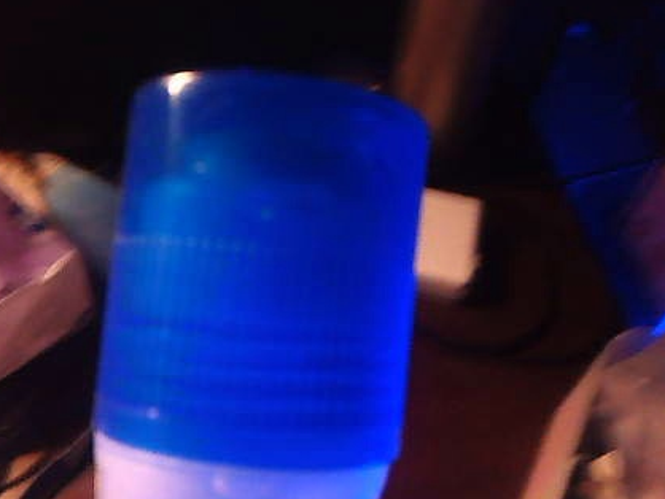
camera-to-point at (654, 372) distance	40.7 centimetres
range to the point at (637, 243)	61.2 centimetres
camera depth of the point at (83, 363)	45.7 centimetres
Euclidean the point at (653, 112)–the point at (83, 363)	50.1 centimetres
